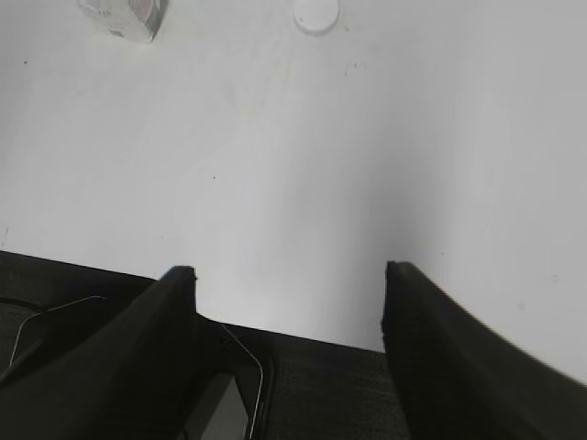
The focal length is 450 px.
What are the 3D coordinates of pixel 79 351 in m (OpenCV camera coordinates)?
(-0.038, 0.026, 0.079)

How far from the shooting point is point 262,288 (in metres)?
0.368

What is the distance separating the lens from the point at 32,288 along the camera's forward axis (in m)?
1.038

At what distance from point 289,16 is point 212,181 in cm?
15.9

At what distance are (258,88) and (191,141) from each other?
73 mm

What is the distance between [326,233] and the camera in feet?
1.224

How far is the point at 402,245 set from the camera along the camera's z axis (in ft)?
1.218

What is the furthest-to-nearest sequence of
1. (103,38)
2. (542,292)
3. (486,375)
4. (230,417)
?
(230,417) > (103,38) > (542,292) > (486,375)

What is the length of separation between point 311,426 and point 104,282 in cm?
57.2

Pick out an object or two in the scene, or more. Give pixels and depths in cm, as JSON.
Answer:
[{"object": "cap", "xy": [316, 15], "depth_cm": 39.1}]

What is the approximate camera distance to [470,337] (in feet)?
0.271

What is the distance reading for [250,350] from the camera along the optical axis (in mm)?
968

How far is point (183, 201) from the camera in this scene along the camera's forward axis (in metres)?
0.377

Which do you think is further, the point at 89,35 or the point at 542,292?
the point at 89,35

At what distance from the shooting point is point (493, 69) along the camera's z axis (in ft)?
1.273

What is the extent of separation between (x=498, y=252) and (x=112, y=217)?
319mm

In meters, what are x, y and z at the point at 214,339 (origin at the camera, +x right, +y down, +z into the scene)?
(-0.170, 0.284, 0.940)

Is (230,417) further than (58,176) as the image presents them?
Yes
